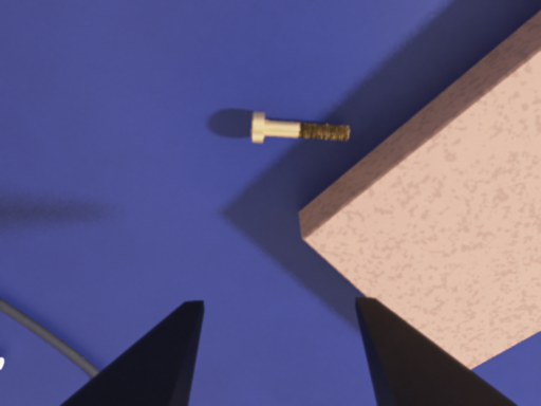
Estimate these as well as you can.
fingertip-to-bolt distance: 63 millimeters
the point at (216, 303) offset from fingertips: 29 millimeters to the left, 52 millimeters down and 61 millimeters forward
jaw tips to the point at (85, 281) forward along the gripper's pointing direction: 61 millimeters
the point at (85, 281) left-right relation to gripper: Left
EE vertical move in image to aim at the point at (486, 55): Up
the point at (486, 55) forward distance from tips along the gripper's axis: 58 millimeters
